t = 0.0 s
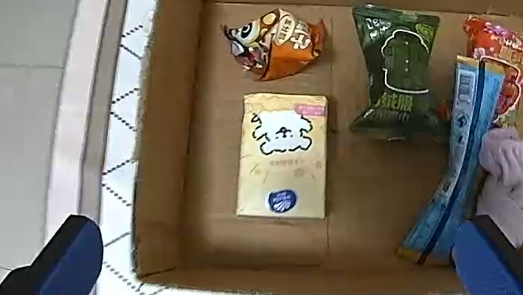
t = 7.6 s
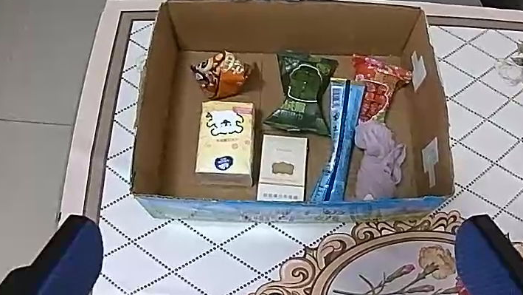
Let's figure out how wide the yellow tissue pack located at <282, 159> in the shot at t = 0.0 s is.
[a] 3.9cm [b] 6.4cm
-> b
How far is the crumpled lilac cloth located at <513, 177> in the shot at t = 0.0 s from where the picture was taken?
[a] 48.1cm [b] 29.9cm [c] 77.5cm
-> b
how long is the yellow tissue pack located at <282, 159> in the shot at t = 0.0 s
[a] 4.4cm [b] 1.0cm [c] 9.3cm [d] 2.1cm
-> c
